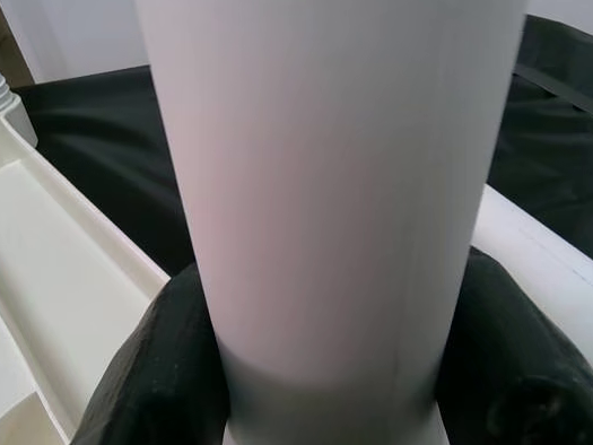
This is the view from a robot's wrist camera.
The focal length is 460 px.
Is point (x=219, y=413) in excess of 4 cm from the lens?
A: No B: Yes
B: Yes
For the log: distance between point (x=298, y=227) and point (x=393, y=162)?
1.3 cm
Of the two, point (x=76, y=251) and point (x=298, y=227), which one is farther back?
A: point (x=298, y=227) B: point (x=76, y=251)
B: point (x=76, y=251)
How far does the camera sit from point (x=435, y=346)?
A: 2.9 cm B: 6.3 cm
B: 6.3 cm
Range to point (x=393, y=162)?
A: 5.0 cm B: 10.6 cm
A: 5.0 cm
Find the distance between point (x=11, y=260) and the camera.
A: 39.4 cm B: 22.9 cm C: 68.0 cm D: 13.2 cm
B: 22.9 cm
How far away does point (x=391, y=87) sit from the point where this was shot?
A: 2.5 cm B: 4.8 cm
B: 4.8 cm
